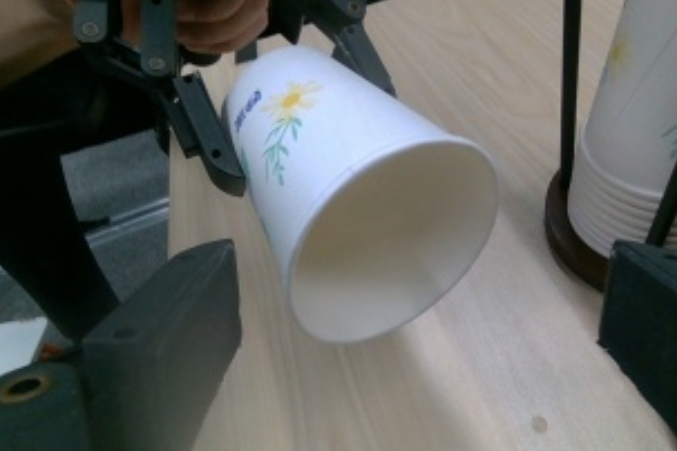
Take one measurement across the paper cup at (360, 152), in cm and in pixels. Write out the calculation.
Actual span ≈ 8.9 cm
Opposite edges: (325, 54), (419, 312)
Span in pixels = sqrt((419 - 325)^2 + (312 - 54)^2) = 275 px
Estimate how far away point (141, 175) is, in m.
1.500
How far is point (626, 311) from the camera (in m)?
0.090
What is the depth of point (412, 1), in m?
0.450
